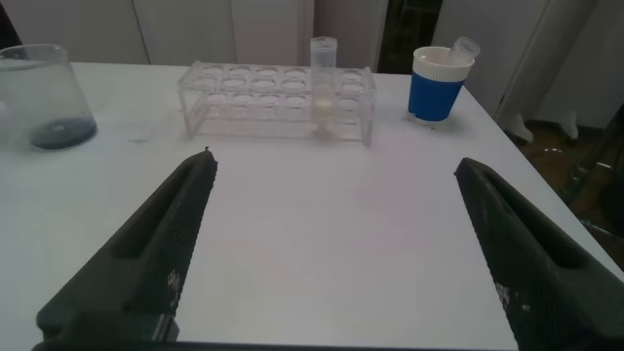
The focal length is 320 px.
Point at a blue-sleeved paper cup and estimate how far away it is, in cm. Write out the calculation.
Position in the image: (439, 77)
Endpoints: (415, 117), (448, 48)
Size in the image = sqrt((448 - 415)**2 + (117 - 48)**2) = 76 px
True size ~ 10.5 cm
Depth = focal length * true size / size in the image = 320 * 10.5 / 76 = 44.2 cm
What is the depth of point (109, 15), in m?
1.233
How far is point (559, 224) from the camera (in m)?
0.314
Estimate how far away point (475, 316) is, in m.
0.240
